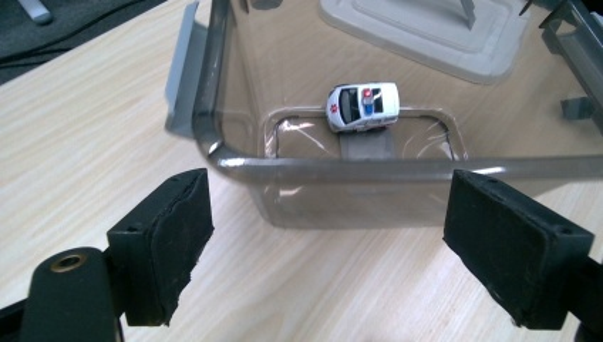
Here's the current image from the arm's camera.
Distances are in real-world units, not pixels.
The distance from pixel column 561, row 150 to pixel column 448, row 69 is 5 inches.
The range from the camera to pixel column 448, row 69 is 14 inches.
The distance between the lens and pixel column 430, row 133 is 12 inches.
